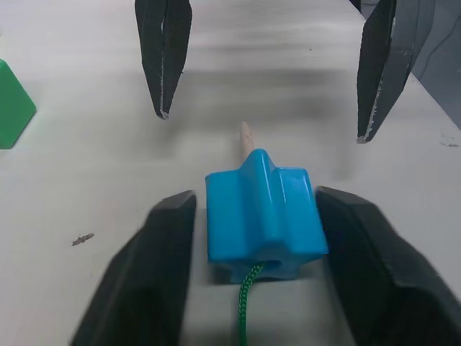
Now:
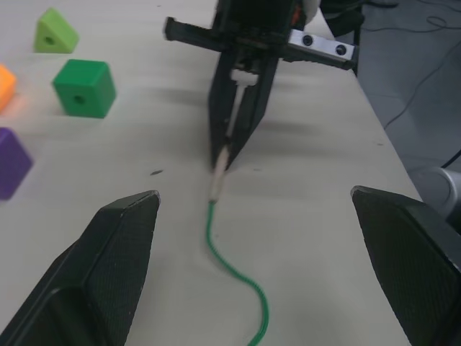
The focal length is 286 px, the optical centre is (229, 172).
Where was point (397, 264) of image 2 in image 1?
on the gripper
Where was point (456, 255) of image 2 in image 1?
on the gripper
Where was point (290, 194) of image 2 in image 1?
hidden
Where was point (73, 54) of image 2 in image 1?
out of view
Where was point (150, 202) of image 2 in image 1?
on the gripper
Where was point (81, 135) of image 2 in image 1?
out of view
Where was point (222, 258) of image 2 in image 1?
out of view
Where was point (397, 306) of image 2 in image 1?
on the gripper
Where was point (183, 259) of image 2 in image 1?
out of view
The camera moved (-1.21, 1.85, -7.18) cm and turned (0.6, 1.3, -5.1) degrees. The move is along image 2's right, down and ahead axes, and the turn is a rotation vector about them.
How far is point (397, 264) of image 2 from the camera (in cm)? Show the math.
Match in image 1: it moves with the camera, so can't triangulate
Depth ≈ 7.4 cm
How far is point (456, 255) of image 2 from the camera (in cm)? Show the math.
Match in image 1: it moves with the camera, so can't triangulate
Depth ≈ 5.9 cm
